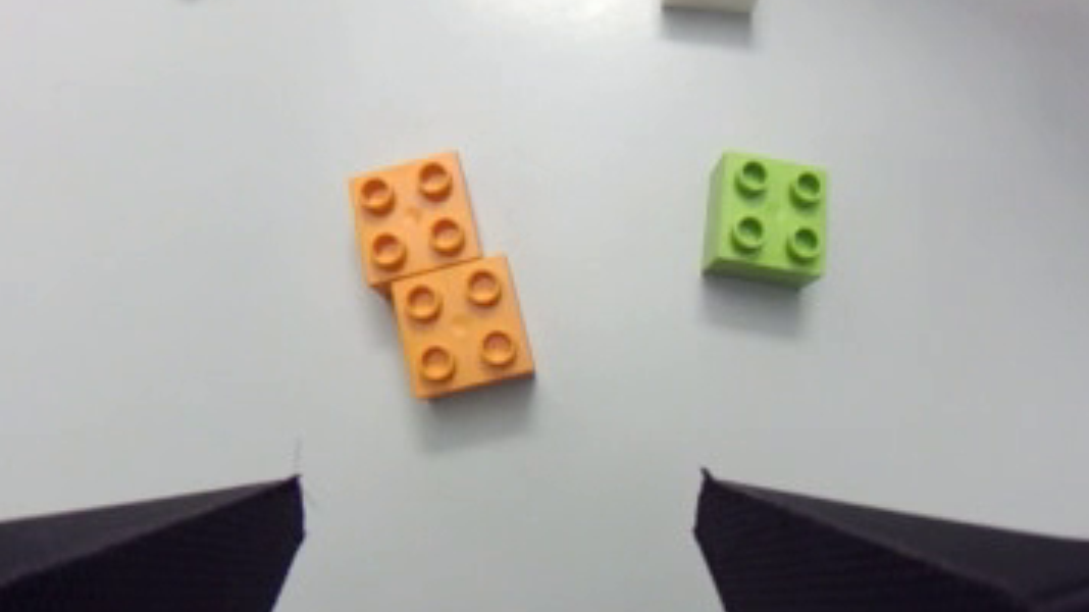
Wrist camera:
The real-world width of the small orange plastic brick at (454,304) is close to 30 mm.
Along the camera's viewing axis, the small orange plastic brick at (454,304) is 178 mm out.
